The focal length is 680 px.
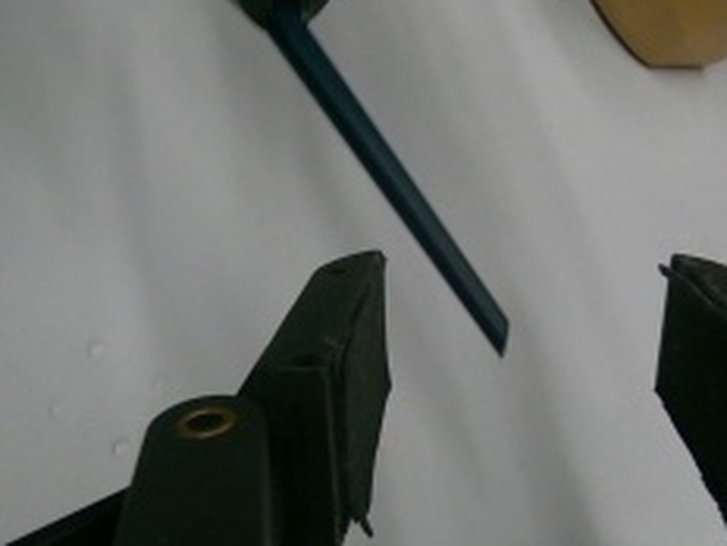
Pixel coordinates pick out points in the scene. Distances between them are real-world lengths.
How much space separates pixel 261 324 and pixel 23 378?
0.049 m

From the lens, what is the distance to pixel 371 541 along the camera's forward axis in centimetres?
15.0

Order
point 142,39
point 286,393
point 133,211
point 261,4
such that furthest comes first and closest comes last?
point 142,39
point 133,211
point 261,4
point 286,393

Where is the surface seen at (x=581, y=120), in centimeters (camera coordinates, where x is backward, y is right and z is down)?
(-25.0, 8.3, -5.8)

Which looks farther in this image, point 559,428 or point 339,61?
point 339,61

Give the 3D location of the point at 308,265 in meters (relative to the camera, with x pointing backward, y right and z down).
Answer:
(-0.182, -0.013, -0.002)

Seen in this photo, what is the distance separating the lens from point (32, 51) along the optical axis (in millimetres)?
189

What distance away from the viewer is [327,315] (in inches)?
3.30

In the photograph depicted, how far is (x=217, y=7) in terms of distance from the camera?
218mm

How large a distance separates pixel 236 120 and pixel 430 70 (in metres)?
0.075

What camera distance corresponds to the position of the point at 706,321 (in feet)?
0.274

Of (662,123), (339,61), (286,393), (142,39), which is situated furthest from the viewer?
(662,123)

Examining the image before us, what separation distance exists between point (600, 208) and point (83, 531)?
20.0 cm

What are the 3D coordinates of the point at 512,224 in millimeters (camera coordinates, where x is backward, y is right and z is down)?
(-211, 47, -15)

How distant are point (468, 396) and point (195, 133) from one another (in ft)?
0.332

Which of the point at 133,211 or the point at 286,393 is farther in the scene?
the point at 133,211

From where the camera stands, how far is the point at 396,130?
0.709ft

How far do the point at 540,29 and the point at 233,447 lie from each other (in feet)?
0.819

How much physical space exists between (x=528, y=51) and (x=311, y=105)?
0.331 feet

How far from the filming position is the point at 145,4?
0.686 ft

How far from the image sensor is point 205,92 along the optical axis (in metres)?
0.200

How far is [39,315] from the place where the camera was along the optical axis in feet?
0.511
